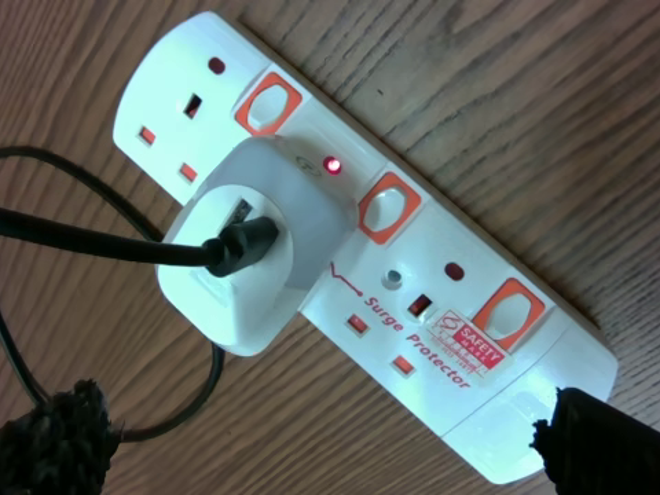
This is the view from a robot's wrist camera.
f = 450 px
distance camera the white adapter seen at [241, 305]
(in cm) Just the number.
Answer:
13.7
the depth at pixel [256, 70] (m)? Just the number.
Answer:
0.157
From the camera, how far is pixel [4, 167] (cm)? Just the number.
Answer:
23.7
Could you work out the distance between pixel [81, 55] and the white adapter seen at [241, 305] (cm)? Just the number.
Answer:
15.2
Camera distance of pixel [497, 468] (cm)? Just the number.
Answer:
16.1
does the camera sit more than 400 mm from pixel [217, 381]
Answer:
No
